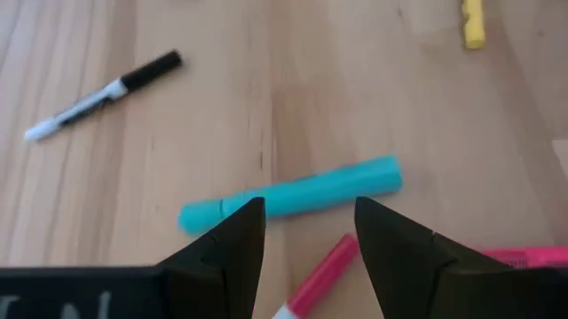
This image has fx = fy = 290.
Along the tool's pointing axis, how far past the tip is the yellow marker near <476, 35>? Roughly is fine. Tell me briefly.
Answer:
The yellow marker near <476, 35>: 0.08 m.
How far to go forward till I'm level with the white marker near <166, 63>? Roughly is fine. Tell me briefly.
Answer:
Close to 0.12 m.
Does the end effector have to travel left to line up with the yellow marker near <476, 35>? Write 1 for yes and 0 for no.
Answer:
0
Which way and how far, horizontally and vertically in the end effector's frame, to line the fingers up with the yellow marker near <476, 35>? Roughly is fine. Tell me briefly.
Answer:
Move the gripper 0.10 m right and 0.07 m up.
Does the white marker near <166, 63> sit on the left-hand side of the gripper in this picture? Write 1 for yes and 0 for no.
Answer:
1
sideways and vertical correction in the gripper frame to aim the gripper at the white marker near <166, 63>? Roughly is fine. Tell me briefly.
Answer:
The gripper should go 0.10 m left and 0.05 m up.
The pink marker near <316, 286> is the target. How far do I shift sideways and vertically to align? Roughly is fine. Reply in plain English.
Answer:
0.00 m right and 0.05 m down to line up with the pink marker near <316, 286>.
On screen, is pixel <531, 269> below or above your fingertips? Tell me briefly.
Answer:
Pixel <531, 269> appears below the fingertips in the photo.
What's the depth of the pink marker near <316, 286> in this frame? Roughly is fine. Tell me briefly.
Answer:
The pink marker near <316, 286> sits about 0.14 m away.
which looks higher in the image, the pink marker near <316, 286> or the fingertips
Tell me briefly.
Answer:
In the image, the fingertips appear higher than the pink marker near <316, 286>.
